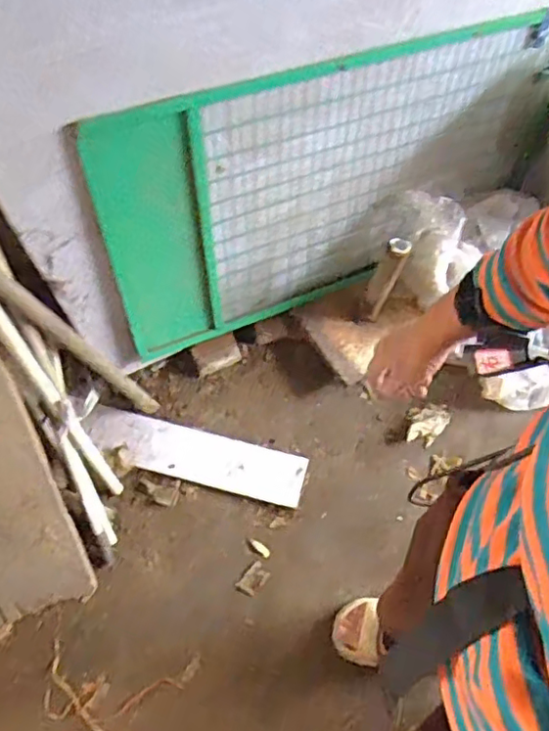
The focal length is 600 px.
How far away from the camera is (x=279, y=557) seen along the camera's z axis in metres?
1.286

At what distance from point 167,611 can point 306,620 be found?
0.280 metres

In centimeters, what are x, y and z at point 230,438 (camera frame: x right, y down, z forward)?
(-9.9, 16.4, 138.4)

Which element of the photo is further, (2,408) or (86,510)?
(86,510)

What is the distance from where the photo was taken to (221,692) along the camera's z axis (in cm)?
120.2

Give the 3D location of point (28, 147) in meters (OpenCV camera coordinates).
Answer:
(-0.368, -0.329, 0.895)

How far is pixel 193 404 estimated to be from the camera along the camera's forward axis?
1407 millimetres

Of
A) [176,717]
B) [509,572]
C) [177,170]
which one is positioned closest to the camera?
[509,572]

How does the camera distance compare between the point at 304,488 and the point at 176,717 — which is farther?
the point at 304,488

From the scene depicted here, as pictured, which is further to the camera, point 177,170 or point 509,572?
point 177,170

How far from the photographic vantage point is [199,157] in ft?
3.420

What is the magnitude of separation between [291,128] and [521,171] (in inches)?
24.37

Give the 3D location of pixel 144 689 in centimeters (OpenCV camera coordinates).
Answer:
(-24.6, 61.3, 119.9)

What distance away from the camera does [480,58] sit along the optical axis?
44.51 inches

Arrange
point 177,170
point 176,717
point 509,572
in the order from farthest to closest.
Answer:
1. point 176,717
2. point 177,170
3. point 509,572

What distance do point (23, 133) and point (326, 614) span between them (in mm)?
1042

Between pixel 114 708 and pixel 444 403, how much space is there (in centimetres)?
91.6

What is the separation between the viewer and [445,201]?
4.232 feet

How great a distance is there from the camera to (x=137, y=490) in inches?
52.63

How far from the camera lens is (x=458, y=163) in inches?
52.49

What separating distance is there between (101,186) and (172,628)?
861 mm

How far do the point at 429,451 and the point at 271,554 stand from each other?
0.424 metres

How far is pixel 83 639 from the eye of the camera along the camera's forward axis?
3.993ft
